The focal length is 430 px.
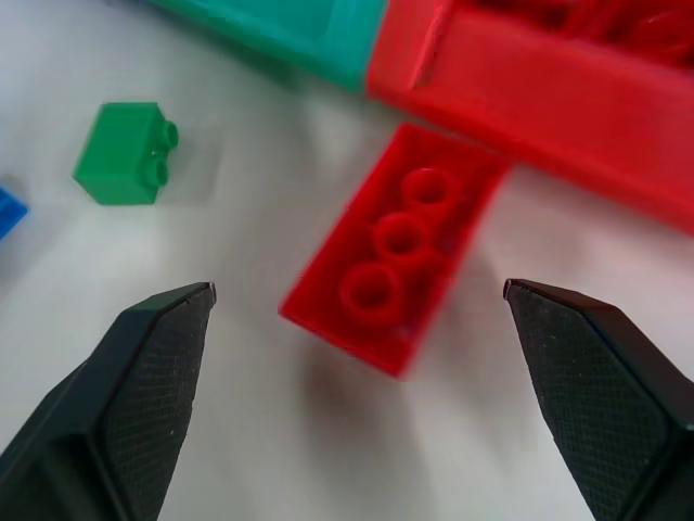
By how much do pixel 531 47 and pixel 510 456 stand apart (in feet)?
0.320

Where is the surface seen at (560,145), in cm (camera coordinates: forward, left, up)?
(10.5, -5.4, 2.8)

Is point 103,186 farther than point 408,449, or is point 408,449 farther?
point 103,186

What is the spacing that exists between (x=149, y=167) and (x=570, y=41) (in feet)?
0.416

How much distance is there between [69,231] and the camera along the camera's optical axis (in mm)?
149

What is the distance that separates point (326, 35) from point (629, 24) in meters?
0.082

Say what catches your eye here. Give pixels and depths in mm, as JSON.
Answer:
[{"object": "red brick", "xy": [395, 252], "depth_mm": 111}]

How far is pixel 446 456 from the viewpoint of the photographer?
0.341 feet

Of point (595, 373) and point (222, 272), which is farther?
point (222, 272)

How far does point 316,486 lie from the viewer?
104 mm

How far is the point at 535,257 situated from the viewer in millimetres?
118

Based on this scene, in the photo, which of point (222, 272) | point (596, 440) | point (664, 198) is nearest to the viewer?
point (596, 440)

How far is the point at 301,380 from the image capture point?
0.114 m

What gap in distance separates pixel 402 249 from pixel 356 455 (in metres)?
0.053

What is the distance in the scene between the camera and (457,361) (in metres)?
0.110

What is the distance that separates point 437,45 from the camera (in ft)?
0.367

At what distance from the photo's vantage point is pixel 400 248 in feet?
0.365

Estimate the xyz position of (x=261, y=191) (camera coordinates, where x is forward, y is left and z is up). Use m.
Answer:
(0.147, 0.027, 0.023)
